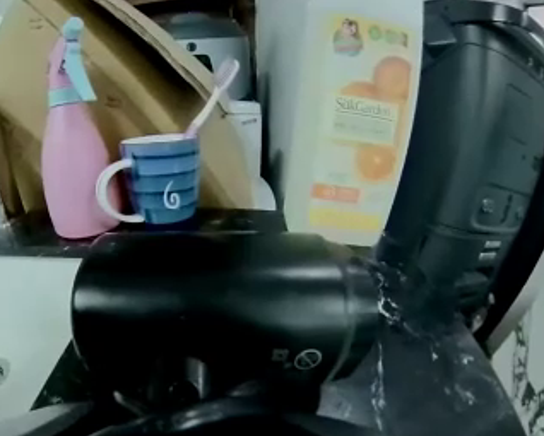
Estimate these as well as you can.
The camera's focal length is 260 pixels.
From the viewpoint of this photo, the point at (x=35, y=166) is 24.1 centimeters away.
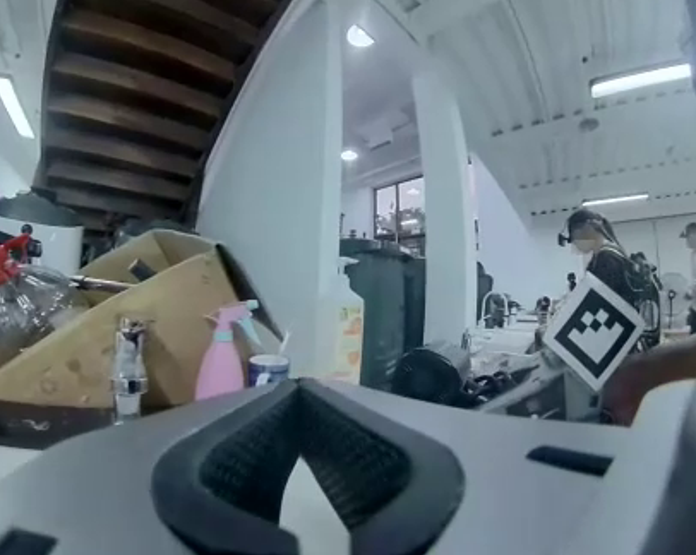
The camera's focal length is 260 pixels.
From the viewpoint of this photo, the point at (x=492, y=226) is 492.2 centimeters away.
